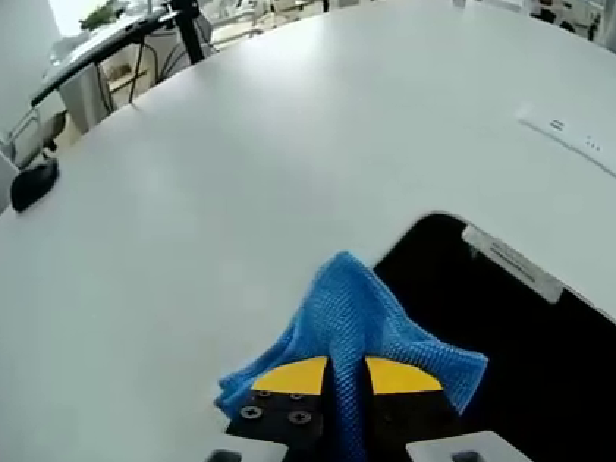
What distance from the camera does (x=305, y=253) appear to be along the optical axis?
187 millimetres

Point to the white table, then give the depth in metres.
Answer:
(283, 141), 0.262 metres

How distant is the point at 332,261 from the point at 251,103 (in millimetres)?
248

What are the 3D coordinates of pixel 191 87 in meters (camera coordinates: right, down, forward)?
(-0.171, -0.205, 0.390)

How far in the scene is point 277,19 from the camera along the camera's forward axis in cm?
331.0

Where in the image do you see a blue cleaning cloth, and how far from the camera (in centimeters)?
(355, 324), 12.1 centimeters

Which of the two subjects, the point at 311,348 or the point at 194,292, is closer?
the point at 311,348

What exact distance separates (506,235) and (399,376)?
13.0 centimetres

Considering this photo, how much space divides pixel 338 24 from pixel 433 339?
571 mm

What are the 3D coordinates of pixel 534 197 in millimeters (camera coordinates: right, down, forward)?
(166, -24, 183)

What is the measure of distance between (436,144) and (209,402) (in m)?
0.243

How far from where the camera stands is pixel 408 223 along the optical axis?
0.616 ft

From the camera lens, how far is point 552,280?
13.9 cm

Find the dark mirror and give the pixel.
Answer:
(547, 383)

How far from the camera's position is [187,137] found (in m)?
0.298

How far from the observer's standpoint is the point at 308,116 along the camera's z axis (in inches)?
11.06

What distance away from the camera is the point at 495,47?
14.39 inches

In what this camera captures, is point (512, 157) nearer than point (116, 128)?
Yes

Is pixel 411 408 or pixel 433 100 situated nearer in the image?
pixel 411 408

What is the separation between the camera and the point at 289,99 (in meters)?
0.310
